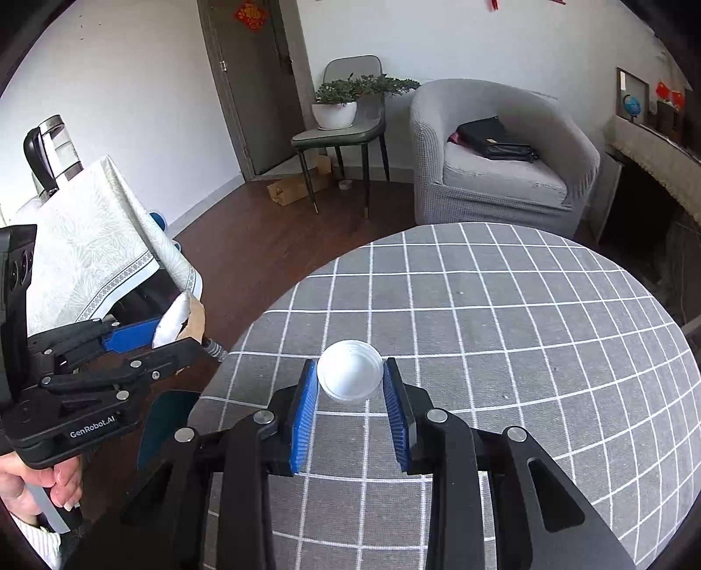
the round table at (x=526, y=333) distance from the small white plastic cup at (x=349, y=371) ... 14.2cm
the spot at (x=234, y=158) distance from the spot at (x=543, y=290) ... 236.7cm
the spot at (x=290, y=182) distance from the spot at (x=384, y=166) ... 61.7cm
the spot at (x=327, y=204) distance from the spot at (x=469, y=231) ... 131.6cm
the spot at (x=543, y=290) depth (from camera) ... 19.3cm
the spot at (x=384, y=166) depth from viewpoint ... 144.5cm
